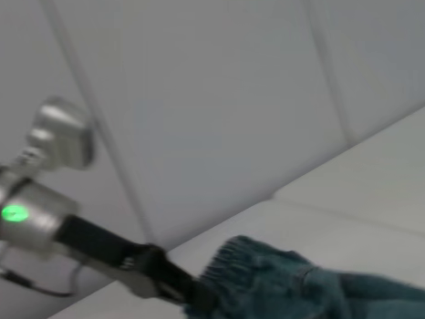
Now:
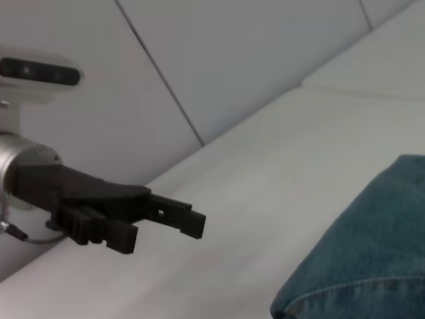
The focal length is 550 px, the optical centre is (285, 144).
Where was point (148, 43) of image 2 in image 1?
[112, 138]
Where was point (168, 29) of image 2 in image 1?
[136, 125]
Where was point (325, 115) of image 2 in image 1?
[297, 233]
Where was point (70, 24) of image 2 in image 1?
[28, 110]
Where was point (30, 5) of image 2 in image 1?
out of view
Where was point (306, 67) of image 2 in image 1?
[282, 178]
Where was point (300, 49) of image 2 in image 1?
[277, 159]
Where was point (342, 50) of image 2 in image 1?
[321, 164]
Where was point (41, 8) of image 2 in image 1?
out of view
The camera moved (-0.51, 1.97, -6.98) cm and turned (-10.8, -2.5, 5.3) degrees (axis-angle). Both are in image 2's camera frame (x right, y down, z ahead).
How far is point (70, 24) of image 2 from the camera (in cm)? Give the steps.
In image 1: (28, 110)
Lens distortion: small
Without the rotation = (28, 110) rotated by (10.8, 2.5, -5.3) degrees = (44, 29)
Shift in x = 44 − 70 = -26 px
Pixels from centre = 44 − 285 = -241 px
Depth = (focal length × move right − pixels from centre × move ahead) ÷ shift = (550 × (-0.51) − (-241) × (-6.98)) ÷ (-26) = (-280.5 − 1682.18) ÷ (-26) = -1962.68 ÷ (-26) = 75.5 cm
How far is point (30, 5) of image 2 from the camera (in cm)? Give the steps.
In image 1: out of view, so can't triangulate
Depth by eye ≈ 74.0 cm
